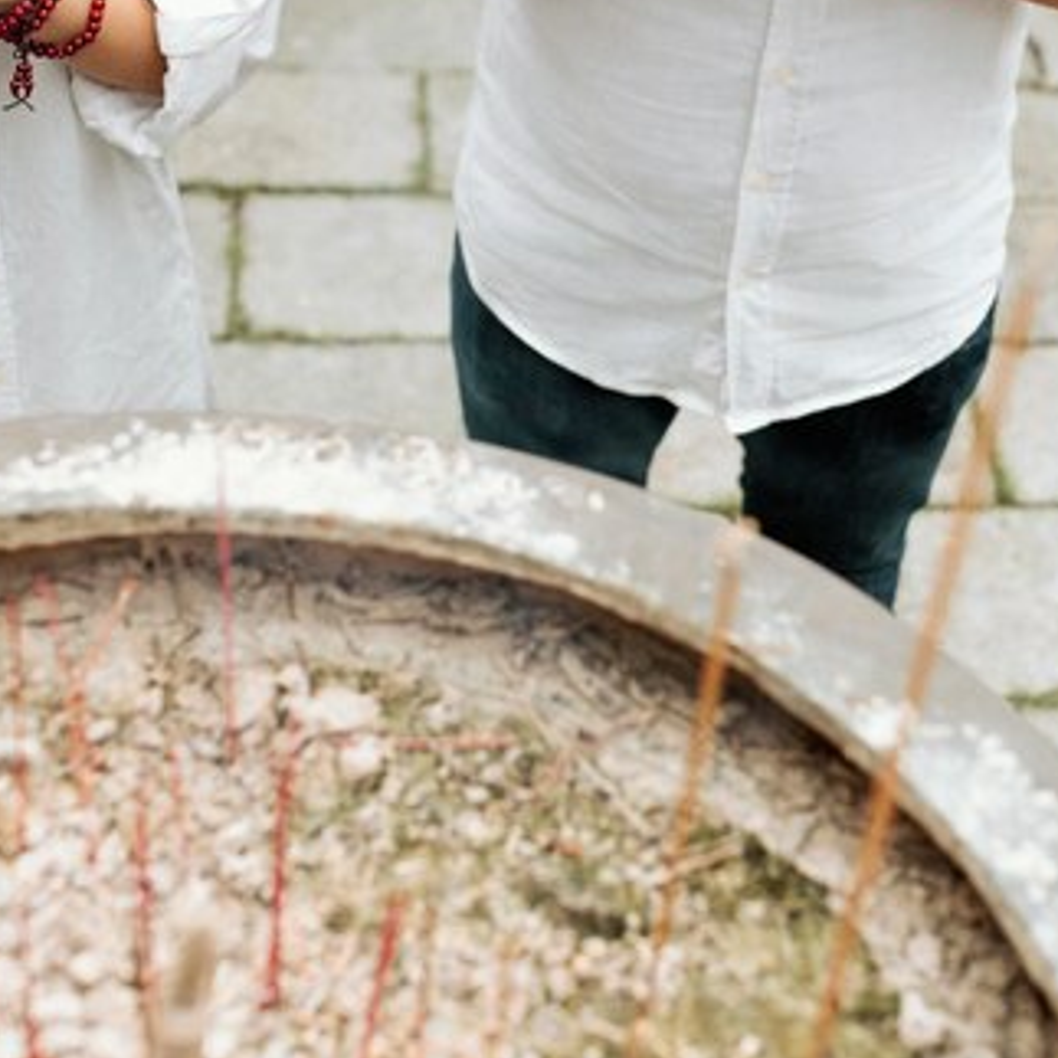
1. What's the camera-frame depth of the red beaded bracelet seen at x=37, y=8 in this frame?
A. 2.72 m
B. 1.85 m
B
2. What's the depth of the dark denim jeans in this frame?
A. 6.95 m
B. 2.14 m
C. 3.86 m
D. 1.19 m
B
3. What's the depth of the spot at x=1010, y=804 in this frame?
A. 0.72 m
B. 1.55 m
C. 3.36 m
B
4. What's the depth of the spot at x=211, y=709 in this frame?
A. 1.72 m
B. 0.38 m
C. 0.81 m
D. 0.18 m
A
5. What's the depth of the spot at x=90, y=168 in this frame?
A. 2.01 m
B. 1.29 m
A
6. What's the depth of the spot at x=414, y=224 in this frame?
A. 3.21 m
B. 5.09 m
A
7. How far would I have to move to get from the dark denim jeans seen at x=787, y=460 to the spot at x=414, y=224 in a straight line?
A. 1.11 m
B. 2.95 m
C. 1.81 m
A
